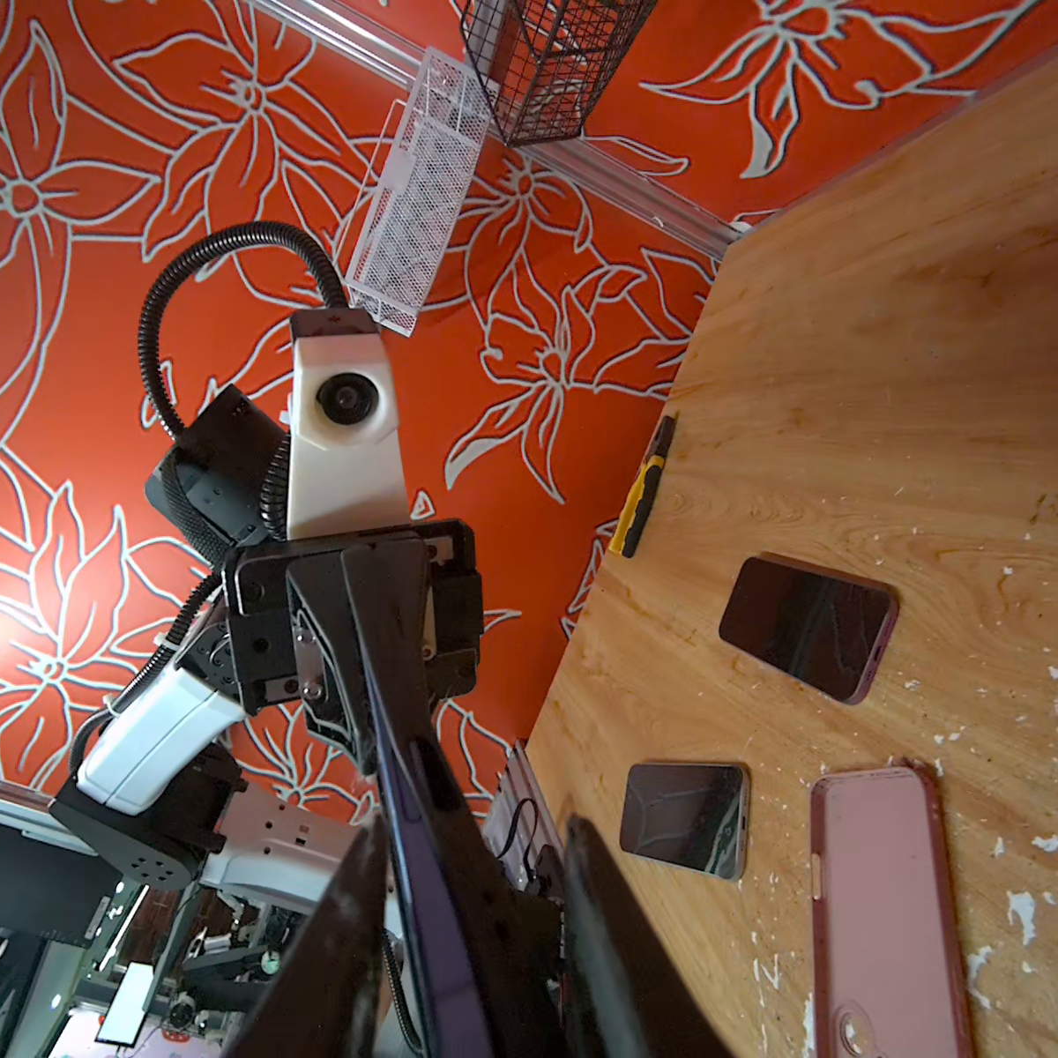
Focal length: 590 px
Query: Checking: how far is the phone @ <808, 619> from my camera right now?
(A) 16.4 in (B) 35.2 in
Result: A
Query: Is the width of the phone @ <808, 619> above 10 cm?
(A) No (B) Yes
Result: A
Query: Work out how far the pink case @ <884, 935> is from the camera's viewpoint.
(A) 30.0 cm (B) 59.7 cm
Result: A
